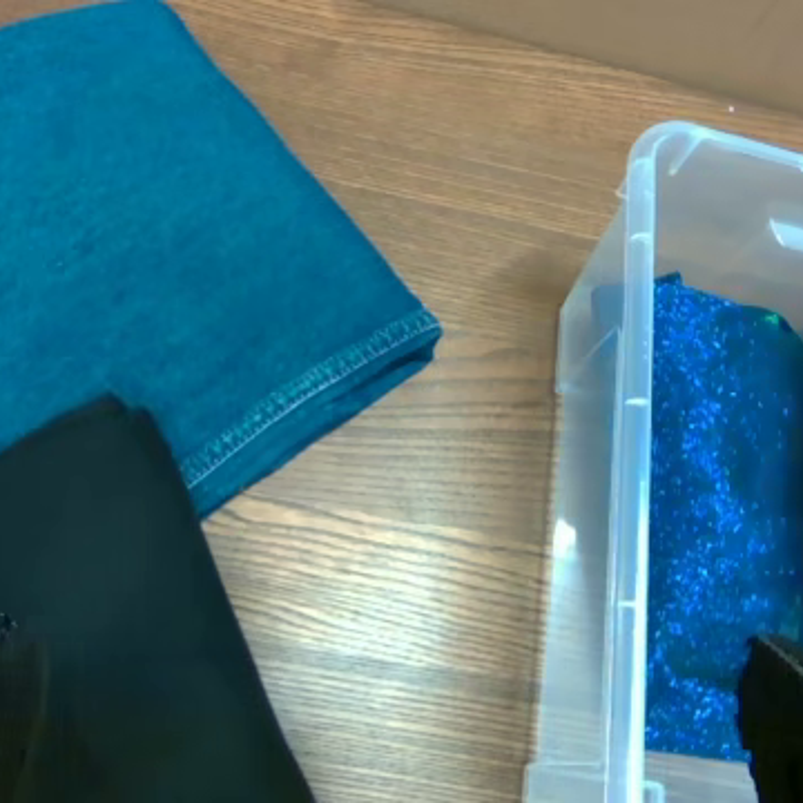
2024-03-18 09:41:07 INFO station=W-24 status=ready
how far r the fingers from the teal cloth at pixel (74, 224)
Measure in cm. Just the number. 33.8
gripper has to go left to reach the spot at pixel (54, 583)? Answer yes or no. yes
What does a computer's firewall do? Filters network traffic to block unwanted connections.
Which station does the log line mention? The log line mentions station W-24.
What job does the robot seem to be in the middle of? It seems to be putting folded fabric items into a plastic bin.
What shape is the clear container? It is a rectangular box with rounded corners and an open top.
Would moving the gripper 10 centimetres in its pointing direction leave it still before the spot at pixel (54, 583)? Answer yes or no. yes
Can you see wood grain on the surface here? Yes, quite clearly.
